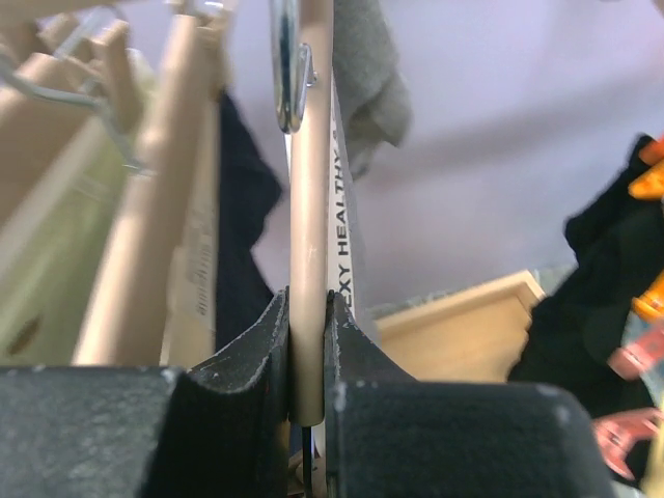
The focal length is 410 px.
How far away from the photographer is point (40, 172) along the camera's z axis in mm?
167

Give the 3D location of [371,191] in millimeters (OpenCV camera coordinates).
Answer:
(45, -66, 445)

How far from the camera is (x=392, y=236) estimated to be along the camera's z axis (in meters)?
0.516

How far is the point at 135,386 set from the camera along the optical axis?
0.109 feet

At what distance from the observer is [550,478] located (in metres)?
0.029

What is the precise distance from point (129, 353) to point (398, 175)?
360 mm

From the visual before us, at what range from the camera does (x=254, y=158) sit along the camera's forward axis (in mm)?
262

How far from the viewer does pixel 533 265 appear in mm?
648

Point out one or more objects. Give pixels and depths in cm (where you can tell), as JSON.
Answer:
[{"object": "white lettered waistband", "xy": [342, 208], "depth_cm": 15.5}, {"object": "hanger", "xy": [309, 228]}, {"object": "grey-beige underwear", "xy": [368, 72]}, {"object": "metal clip", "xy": [285, 62]}]

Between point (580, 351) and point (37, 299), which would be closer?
point (37, 299)

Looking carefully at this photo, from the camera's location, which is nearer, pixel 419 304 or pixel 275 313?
pixel 275 313

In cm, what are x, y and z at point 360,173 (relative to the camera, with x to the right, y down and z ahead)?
(3.0, -7.8, 40.6)

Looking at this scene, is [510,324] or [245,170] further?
[510,324]

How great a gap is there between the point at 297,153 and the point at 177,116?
64 millimetres

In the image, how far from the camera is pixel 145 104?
219mm

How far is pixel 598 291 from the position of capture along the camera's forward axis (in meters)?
0.358

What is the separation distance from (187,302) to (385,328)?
0.441 m

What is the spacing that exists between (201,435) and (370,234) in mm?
474
